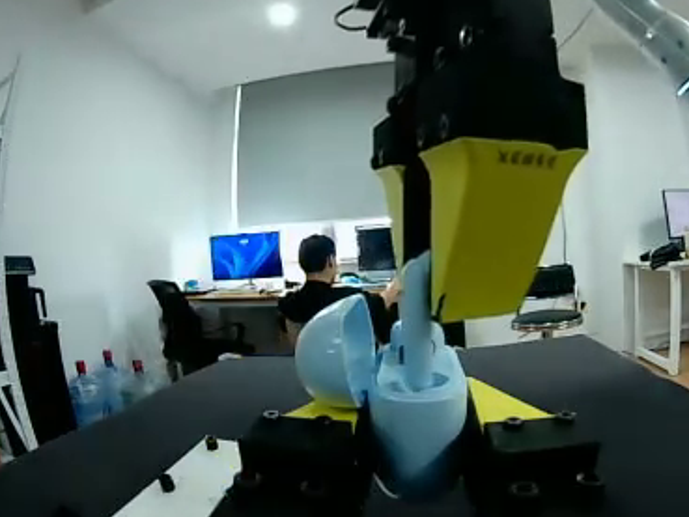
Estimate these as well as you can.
Input: which of point (678, 251) and point (152, 359) does the camera see from farther away
Output: Measured from the camera, the farther of point (678, 251) and point (152, 359) is point (152, 359).
Input: Estimate the distance that separates point (191, 249) and point (152, 359).
Output: Going straight from point (191, 249) to point (152, 359) covers 0.95 metres.
Input: Looking at this photo, what's the depth of point (191, 249)?
Output: The depth of point (191, 249) is 3.00 metres.
Input: How far from point (262, 68) is point (196, 118)?
Output: Measured in 3D, the distance from point (196, 118) to point (262, 68) is 0.71 metres.
Input: Find the distance between point (628, 370) and the camera.
Output: The camera sees point (628, 370) at a depth of 0.38 metres.
Input: How far off is point (262, 68) from whoever took this picture?
Output: Along the camera's viewing axis, point (262, 68) is 2.89 metres out.
Input: For my depth test, please say which of point (98, 92) and point (196, 118) is the farther object.
Output: Comparing point (98, 92) with point (196, 118), the object at greater depth is point (196, 118).
